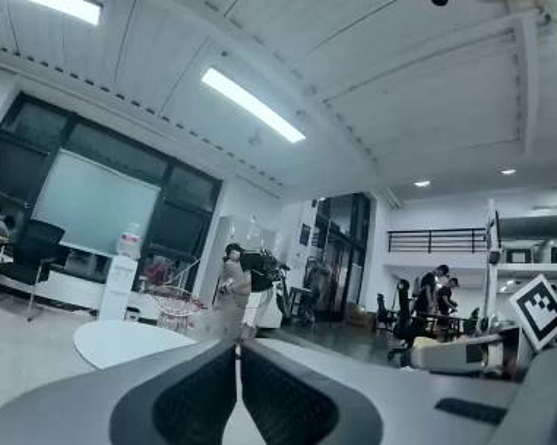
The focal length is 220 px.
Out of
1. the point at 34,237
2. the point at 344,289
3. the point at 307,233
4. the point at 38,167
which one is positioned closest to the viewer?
the point at 34,237

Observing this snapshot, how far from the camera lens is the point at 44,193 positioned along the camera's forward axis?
1.935 m

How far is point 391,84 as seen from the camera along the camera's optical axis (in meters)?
1.853

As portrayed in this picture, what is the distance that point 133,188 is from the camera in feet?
9.373

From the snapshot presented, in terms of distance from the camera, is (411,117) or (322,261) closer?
(411,117)

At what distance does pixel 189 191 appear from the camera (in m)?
3.505

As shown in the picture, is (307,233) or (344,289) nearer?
(307,233)

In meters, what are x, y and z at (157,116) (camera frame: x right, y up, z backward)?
(-1.709, 1.586, -2.744)

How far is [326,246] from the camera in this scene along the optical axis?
19.696 ft

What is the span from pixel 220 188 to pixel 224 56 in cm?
234.7

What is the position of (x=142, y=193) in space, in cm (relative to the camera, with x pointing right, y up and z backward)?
(-205.1, 46.0, -295.3)

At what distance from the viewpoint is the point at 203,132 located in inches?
121.04

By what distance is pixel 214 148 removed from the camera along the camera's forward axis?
340.4 cm

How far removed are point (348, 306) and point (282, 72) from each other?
22.110ft

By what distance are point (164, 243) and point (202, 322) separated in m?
1.366

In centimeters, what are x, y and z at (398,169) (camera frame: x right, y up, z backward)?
(169.7, 74.8, -299.5)

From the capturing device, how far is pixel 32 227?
1.506m

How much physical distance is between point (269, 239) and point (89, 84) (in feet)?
11.638

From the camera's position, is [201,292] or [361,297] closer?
[201,292]

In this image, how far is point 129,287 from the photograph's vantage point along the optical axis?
218.6cm

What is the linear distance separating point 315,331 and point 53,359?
4395mm

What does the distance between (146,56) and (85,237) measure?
2.443m

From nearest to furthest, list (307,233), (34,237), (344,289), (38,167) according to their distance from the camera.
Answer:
1. (34,237)
2. (38,167)
3. (307,233)
4. (344,289)
